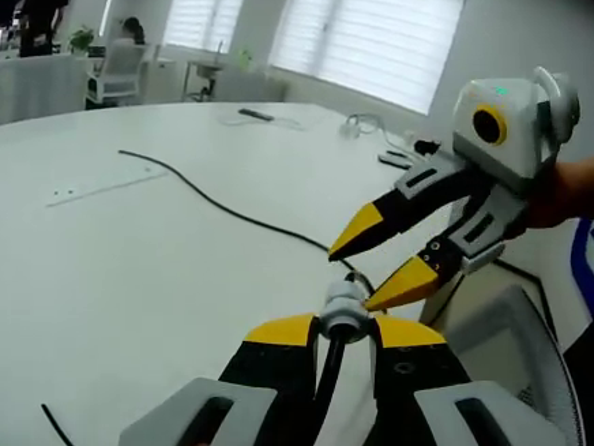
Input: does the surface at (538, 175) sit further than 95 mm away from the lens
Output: Yes
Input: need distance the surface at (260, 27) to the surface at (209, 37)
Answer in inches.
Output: That's roughly 38.2 in.
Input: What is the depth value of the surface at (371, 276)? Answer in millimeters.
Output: Approximately 476 mm.
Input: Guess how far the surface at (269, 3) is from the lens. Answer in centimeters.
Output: Maybe 258.1 cm.
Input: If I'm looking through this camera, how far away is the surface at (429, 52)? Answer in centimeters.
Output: 192.2 cm.
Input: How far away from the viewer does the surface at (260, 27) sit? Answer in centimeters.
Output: Somewhere near 273.2 cm.
